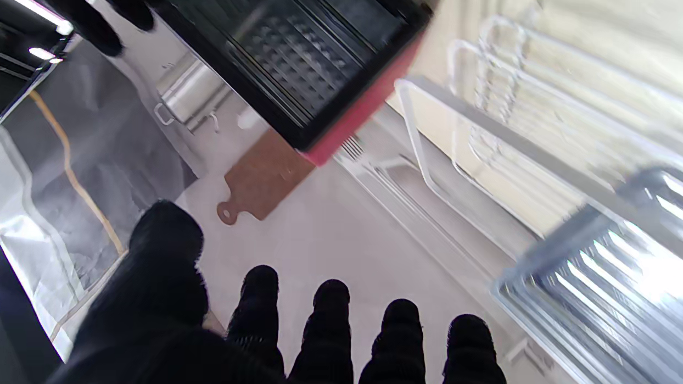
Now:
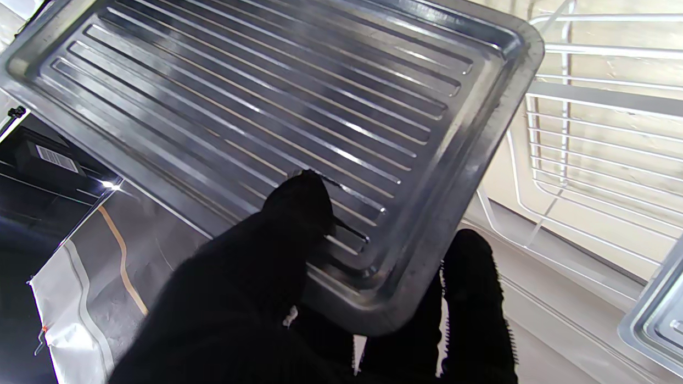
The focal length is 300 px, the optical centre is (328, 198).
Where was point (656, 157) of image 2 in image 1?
[565, 158]
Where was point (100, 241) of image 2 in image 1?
[37, 132]
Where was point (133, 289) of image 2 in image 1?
[81, 188]
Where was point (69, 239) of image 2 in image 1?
[1, 124]
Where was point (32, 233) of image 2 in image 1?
out of view
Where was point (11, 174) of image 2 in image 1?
out of view
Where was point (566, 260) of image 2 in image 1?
[484, 212]
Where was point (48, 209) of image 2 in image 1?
out of view
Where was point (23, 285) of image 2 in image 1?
out of view
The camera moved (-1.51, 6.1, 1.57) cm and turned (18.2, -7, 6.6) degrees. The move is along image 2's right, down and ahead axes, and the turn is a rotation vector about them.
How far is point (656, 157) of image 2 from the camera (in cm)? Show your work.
In image 1: (565, 158)
Lens distortion: too large to triangulate
Estimated depth ≈ 27.3 cm
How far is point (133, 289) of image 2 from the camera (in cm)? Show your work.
In image 1: (81, 188)
Lens distortion: small
With the camera's turn undone = (81, 188) rotated by (-18.2, 7, -6.6) degrees = (132, 308)
Parallax in y = 308 − 289 = 19 px
Pixels from centre = 308 − 198 = 110 px
Depth = (focal length × move down − pixels from centre × move ahead) / parallax = (300 × 6.1 − 110 × 1.57) / 19 = (1830 − 172.7) / 19 = 1657.3 / 19 = 87.2 cm
